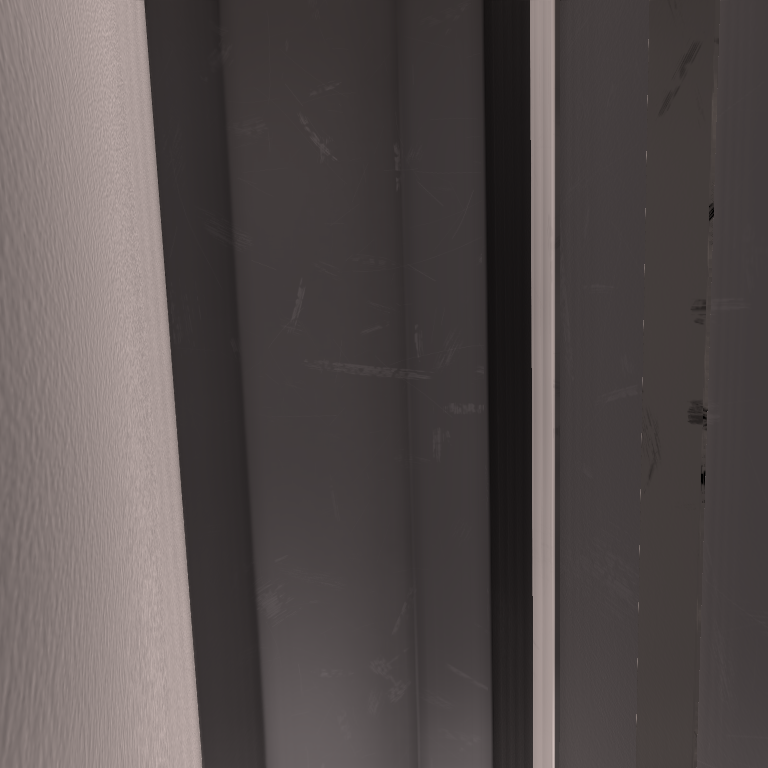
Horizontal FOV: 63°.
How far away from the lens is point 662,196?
0.381ft

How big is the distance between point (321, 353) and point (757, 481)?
0.422 feet

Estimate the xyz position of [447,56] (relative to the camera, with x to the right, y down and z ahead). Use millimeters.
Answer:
(19, -99, 187)

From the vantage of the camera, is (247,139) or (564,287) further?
(247,139)

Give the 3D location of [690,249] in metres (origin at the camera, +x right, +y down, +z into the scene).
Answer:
(0.055, -0.024, 0.110)

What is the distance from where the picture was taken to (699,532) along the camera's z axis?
0.11 metres

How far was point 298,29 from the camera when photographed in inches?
7.29

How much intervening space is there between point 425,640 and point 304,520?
0.205 ft

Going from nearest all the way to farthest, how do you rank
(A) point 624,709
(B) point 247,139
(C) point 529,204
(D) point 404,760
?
(A) point 624,709 → (C) point 529,204 → (B) point 247,139 → (D) point 404,760

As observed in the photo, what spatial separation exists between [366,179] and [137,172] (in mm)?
111

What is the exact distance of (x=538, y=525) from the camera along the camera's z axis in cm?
16.6

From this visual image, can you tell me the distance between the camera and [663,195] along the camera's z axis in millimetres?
116

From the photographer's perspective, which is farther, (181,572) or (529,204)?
(529,204)

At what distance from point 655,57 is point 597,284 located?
45mm

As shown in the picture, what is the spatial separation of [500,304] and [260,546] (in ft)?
0.35

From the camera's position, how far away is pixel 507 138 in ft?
0.56

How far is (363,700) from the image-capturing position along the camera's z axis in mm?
215

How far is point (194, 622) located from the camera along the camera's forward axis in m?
0.18

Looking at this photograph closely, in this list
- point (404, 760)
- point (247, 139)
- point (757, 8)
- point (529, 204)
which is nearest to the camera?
point (757, 8)

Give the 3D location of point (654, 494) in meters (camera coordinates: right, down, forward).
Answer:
(0.054, 0.022, 0.124)

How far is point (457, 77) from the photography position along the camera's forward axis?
18.7cm

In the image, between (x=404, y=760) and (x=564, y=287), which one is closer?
(x=564, y=287)

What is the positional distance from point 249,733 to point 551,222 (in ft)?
0.59
